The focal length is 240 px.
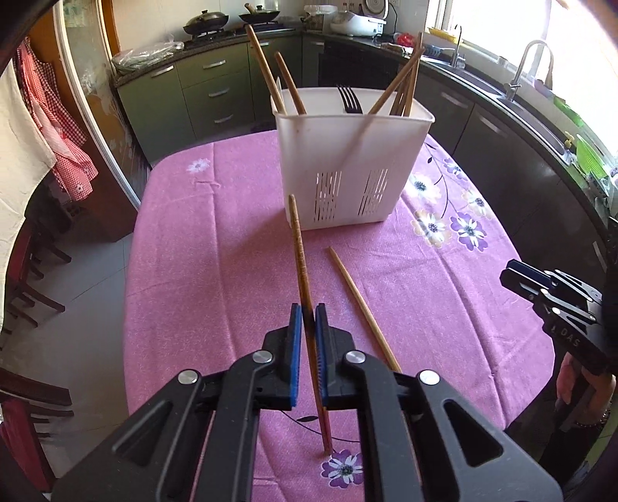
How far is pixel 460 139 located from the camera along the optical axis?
0.710m

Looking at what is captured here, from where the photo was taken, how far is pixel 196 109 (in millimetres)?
1287

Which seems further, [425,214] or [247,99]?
[247,99]

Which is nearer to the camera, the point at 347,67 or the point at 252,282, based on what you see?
the point at 252,282

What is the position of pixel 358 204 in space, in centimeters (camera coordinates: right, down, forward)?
(5.9, -5.6, 26.4)

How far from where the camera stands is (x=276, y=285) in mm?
258

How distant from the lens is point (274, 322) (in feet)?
0.781

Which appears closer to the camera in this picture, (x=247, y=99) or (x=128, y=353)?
(x=128, y=353)

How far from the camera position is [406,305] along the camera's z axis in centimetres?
24.7

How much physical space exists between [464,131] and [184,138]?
171.1 centimetres

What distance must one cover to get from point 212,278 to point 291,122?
0.190 metres

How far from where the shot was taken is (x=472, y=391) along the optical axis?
0.189m

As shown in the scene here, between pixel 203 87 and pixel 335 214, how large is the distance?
1.553 m

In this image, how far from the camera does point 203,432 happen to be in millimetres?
53

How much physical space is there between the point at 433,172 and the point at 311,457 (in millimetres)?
457

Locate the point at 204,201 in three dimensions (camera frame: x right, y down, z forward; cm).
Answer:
(-15.1, -7.6, 32.3)

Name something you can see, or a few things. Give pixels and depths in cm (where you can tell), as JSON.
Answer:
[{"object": "dark wooden chopstick", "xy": [299, 255]}, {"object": "white plastic utensil caddy", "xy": [348, 162], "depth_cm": 20.5}, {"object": "pink floral tablecloth", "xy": [216, 247], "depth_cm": 28.3}, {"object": "dark fork", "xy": [350, 100], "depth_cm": 19.5}]

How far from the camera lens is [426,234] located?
298 mm
